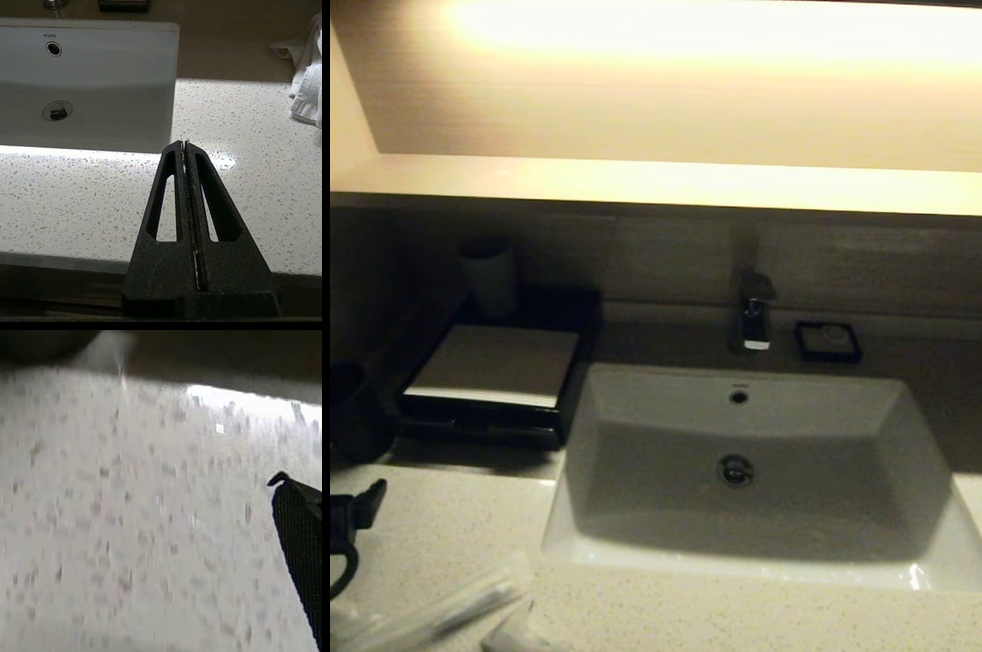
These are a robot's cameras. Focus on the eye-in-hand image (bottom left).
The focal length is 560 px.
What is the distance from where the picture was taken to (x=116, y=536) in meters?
0.18

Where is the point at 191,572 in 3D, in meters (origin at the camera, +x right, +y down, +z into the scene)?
(0.008, 0.025, 0.178)

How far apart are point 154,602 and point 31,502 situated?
5.1 cm

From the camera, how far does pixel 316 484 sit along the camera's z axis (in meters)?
0.19

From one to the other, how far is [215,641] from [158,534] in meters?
0.04

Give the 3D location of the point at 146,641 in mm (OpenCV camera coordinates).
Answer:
(-5, 46, 170)

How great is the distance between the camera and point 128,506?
0.599 feet

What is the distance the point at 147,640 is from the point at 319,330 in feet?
0.40

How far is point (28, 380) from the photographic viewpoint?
194 mm

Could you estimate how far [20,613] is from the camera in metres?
0.17

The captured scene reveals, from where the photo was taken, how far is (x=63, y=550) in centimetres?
17.6

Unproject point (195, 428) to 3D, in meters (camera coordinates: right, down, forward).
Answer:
(0.010, -0.021, 0.193)

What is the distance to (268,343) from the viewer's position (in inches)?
8.08

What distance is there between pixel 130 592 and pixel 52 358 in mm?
85

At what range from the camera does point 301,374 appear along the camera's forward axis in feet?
0.67

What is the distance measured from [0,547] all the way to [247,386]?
0.10 m

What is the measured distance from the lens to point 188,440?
19.2cm

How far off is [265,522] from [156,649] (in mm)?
53
